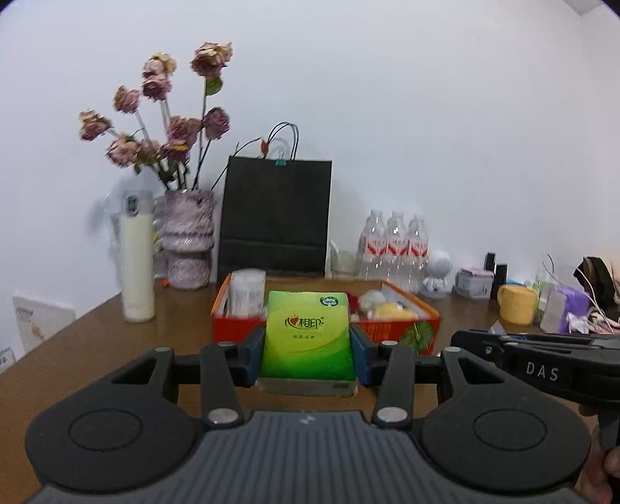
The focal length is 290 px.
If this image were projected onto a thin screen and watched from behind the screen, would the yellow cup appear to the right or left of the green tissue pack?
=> left
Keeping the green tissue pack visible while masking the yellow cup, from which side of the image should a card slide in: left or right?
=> right
